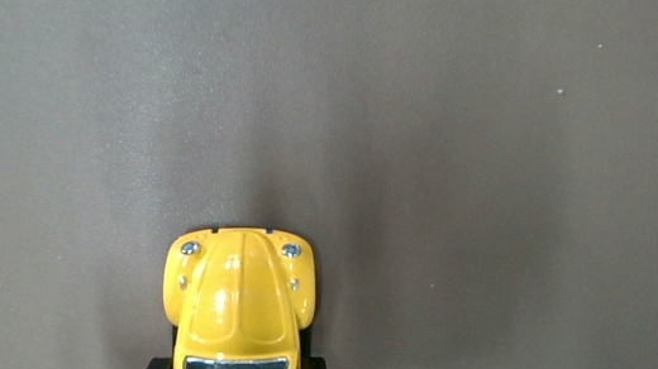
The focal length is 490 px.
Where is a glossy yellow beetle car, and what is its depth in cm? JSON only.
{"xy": [239, 284], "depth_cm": 14.1}
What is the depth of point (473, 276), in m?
0.16
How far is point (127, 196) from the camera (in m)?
0.16
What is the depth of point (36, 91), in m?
0.16
